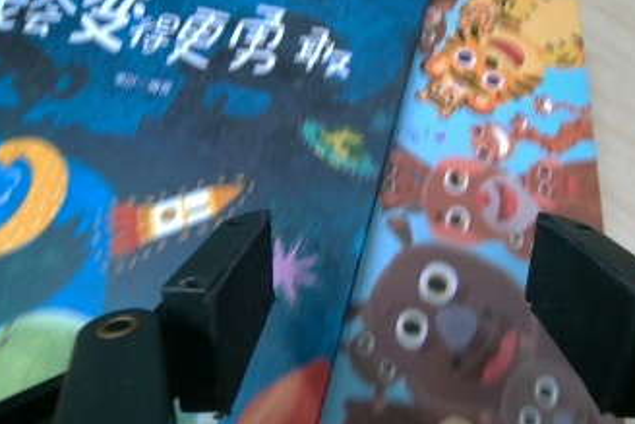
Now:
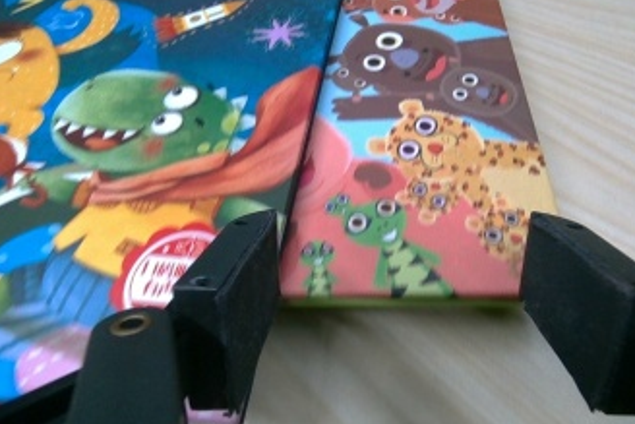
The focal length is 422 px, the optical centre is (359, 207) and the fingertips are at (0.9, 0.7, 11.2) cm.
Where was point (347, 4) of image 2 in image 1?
[386, 193]
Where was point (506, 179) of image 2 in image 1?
out of view
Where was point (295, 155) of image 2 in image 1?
out of view
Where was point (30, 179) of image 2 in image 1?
out of view
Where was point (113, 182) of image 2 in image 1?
out of view
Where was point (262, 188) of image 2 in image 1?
out of view
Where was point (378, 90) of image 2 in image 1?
[412, 391]
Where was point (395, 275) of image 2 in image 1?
out of view
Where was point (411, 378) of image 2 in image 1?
out of view
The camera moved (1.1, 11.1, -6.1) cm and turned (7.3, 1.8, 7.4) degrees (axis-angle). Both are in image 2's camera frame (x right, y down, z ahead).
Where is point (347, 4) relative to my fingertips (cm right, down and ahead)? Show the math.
Same point in image 1: (386, 193)
Lens distortion: small
Corrected for the turn = (386, 193) rotated by (-7.3, -1.8, -7.4) degrees = (374, 244)
Disparity in y = 244 - 4 = 240 px
Pixels from centre = 244 - 207 = 37 px
Depth = (focal length * move down - pixels from centre * move ahead) / disparity = (422 * 11.1 - 37 * (-6.1)) / 240 = (4684.2 - (-225.7)) / 240 = 4909.9 / 240 = 20.5 cm
Right of the camera = (x - centre x) * depth / focal length = (347 - 359) * 20.5 / 422 = -0.6 cm
Down from the camera = (y - centre y) * depth / focal length = (4 - 207) * 20.5 / 422 = -9.9 cm
From the fingertips = (right, down, depth) - fingertips = (-0.6, -9.9, 20.5) - (0.9, 0.7, 11.2) = (-1.5, -10.6, 9.3) cm
If I closed now, would that point be between the fingertips? no
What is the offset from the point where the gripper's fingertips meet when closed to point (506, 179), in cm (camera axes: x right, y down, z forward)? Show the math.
Same point in image 1: out of view, so can't triangulate
Depth by eye ≈ 14.9 cm
Right of the camera = (x - centre x) * depth / focal length = (506 - 359) * 14.9 / 422 = 5.2 cm
Down from the camera = (y - centre y) * depth / focal length = (179 - 207) * 14.9 / 422 = -1.0 cm
From the fingertips = (right, down, depth) - fingertips = (5.2, -1.0, 14.9) - (0.9, 0.7, 11.2) = (4.3, -1.7, 3.7) cm
If I closed now, would that point be between the fingertips? no
